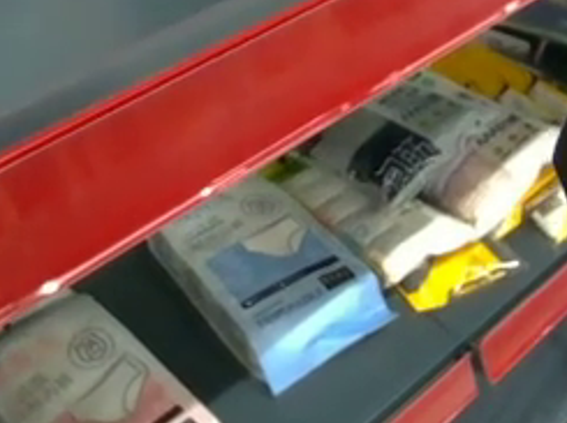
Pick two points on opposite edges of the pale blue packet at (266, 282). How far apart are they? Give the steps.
Physical size ≈ 12.1 cm
Opposite edges: (214, 325), (328, 234)
Apparent size = √((328 − 214)² + (325 − 234)²) = 146 px
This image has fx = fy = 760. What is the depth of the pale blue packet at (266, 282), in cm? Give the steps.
Depth = focal length × physical size ÷ apparent size = 760 × 12.1 ÷ 146 = 63.0 cm
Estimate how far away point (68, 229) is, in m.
0.202
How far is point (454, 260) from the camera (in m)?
0.645
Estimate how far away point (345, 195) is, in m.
0.665
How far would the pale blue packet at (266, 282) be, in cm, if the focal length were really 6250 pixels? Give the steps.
Depth = focal length × physical size ÷ apparent size = 6250 × 12.1 ÷ 146 = 518.0 cm
